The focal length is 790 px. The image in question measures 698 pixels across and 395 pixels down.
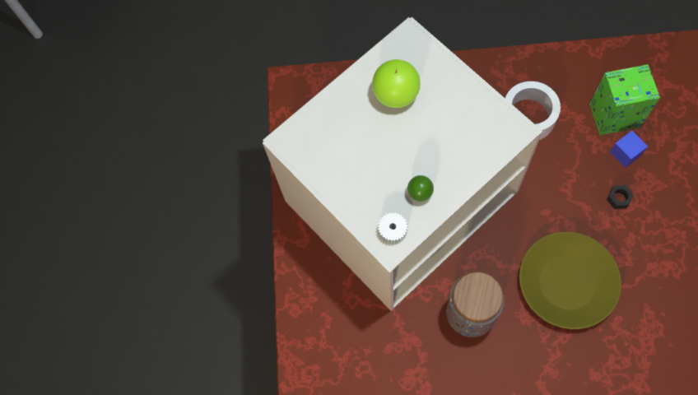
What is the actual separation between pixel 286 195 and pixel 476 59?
47.8 centimetres

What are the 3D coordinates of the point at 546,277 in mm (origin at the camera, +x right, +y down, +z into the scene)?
(352, 143, 1408)

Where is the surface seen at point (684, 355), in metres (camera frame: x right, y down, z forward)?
(0.575, 0.272, 1.351)

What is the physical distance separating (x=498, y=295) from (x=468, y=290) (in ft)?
0.157

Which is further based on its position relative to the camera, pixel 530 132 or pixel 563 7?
pixel 563 7

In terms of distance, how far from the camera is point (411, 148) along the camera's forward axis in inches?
48.06

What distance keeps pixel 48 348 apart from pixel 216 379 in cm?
45.0

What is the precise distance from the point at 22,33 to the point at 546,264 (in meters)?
1.762

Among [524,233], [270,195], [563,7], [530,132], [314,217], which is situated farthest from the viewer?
[563,7]

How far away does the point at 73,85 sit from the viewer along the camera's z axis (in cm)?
230.5

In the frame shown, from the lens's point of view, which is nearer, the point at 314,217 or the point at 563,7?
the point at 314,217

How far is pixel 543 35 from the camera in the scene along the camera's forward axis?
7.454ft

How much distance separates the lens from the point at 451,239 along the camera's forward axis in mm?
1439

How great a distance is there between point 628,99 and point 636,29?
98.7 centimetres

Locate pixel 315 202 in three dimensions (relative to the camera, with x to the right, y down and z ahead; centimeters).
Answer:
(-5.2, 0.8, 123.8)

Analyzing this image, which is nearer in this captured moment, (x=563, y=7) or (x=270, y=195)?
(x=270, y=195)

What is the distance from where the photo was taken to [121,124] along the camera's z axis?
2252mm

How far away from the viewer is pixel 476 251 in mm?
1436

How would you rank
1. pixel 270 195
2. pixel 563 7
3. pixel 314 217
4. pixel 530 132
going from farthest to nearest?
pixel 563 7, pixel 270 195, pixel 314 217, pixel 530 132

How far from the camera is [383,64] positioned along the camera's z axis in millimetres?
1209

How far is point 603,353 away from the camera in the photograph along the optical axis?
4.463 feet

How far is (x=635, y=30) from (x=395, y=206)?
55.08 inches

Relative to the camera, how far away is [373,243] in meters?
1.171
